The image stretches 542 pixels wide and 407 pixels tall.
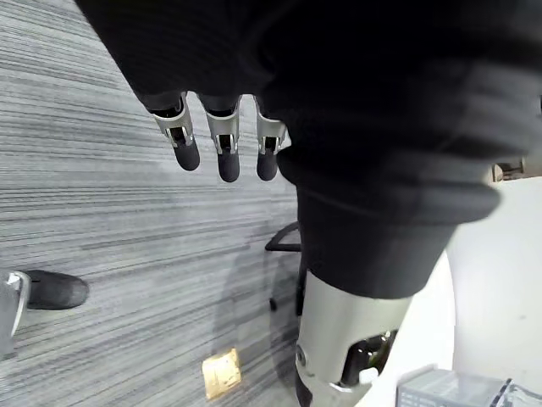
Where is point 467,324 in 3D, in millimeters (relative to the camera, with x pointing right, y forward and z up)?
(789, 1074, -468)

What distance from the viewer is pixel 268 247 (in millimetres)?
855

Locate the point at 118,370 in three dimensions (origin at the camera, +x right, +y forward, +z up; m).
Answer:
(-0.338, 0.544, -0.334)

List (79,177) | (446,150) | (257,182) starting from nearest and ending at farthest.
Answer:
(446,150) < (79,177) < (257,182)

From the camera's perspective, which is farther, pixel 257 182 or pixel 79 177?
pixel 257 182

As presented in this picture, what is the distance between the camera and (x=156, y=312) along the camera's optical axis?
0.602m

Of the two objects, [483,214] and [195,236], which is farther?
[195,236]

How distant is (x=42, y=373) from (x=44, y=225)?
0.882 ft

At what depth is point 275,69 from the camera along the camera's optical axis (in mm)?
56

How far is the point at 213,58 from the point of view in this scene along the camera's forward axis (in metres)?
0.062

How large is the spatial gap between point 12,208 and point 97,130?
0.212m

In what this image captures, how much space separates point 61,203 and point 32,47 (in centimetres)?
30.4

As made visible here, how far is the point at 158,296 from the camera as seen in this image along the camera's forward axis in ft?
1.994

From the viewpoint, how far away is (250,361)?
77.5 centimetres

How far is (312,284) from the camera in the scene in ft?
0.259

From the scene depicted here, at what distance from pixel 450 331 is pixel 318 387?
1.126m

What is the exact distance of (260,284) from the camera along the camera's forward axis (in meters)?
0.822
